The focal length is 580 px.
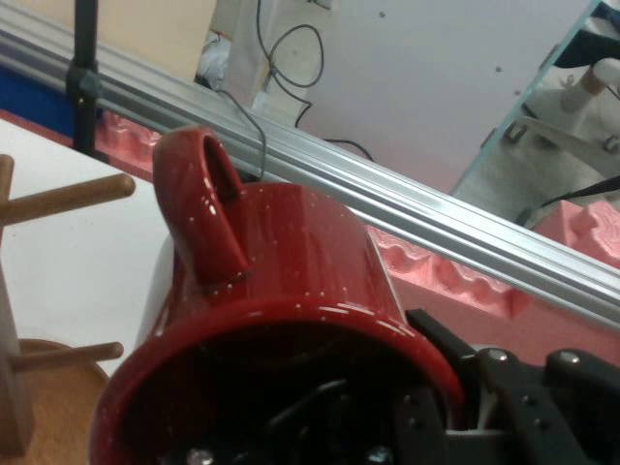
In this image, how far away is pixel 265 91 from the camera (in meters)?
0.912

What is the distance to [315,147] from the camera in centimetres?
78.8

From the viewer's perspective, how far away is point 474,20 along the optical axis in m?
0.779

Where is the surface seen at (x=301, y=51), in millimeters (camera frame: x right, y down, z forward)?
(-13, -262, 853)

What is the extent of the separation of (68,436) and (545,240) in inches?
25.78

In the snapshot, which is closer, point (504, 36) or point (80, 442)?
point (80, 442)

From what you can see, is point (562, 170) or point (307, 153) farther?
point (562, 170)

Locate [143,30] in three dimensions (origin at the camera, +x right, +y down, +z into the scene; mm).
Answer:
(-213, -257, 754)

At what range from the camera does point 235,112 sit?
777 mm

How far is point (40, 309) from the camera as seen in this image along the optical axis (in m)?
0.489

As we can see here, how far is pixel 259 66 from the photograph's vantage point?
0.879 meters

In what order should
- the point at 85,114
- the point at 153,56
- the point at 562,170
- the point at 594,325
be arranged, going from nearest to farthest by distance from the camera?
1. the point at 85,114
2. the point at 153,56
3. the point at 594,325
4. the point at 562,170

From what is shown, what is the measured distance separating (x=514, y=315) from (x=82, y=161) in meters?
0.716

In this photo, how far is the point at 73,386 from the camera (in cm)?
45.4

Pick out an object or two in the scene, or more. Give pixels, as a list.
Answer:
- red mug (290, 290)

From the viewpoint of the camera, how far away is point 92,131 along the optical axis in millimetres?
688

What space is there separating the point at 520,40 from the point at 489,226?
0.251 metres

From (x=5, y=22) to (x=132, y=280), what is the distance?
427 mm
